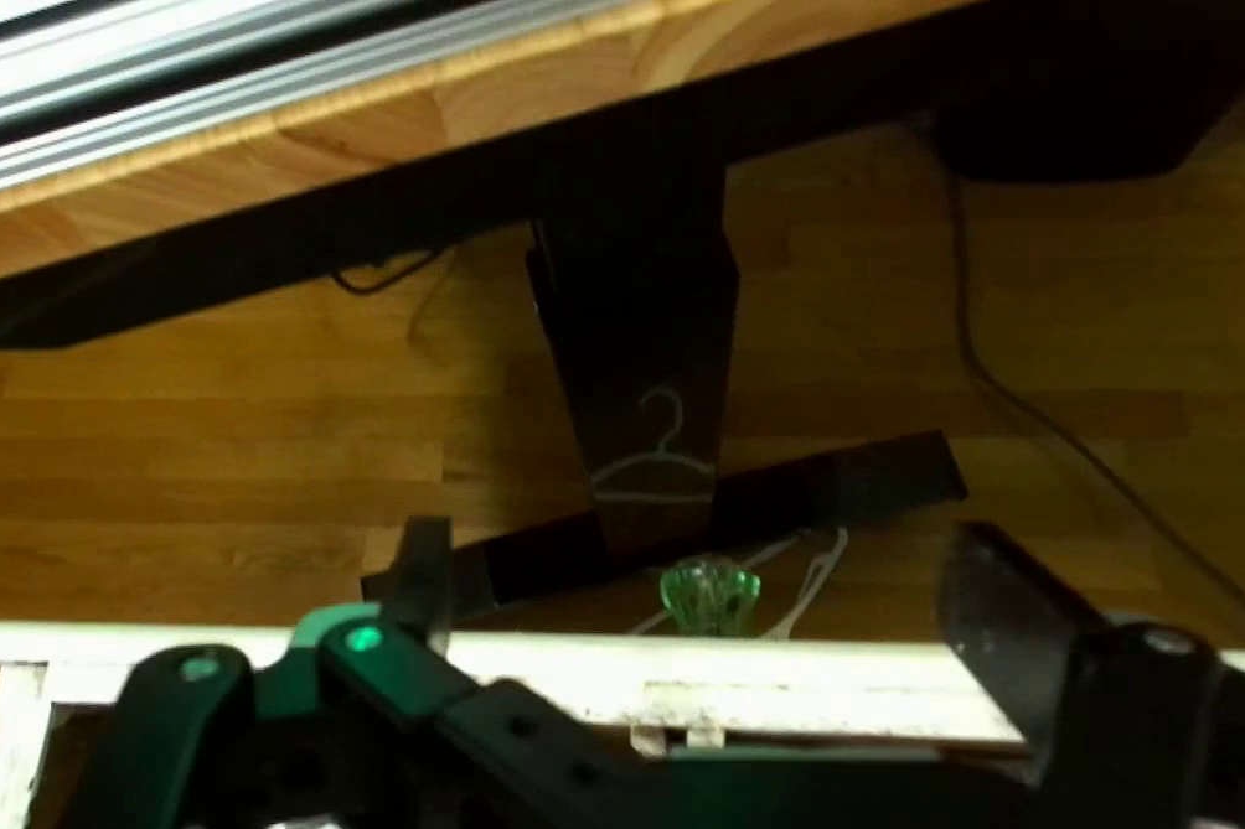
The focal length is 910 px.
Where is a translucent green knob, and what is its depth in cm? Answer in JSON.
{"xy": [708, 586], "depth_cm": 27.2}
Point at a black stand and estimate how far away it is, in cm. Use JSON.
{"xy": [631, 258], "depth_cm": 41.0}
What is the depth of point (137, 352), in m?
1.28
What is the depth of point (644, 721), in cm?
23.9
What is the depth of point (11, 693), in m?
0.27
